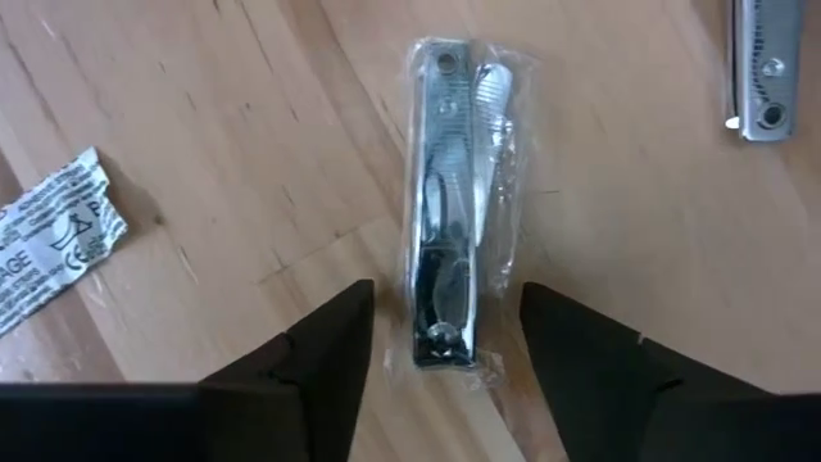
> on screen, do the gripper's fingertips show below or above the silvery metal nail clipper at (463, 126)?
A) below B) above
A
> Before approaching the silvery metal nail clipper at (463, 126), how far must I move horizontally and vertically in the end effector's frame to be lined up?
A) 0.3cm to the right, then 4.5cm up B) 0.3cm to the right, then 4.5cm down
A
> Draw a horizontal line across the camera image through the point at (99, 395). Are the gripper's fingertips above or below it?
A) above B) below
A
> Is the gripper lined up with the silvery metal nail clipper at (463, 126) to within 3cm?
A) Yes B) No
B
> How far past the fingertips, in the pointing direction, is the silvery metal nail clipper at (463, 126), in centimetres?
1.1cm
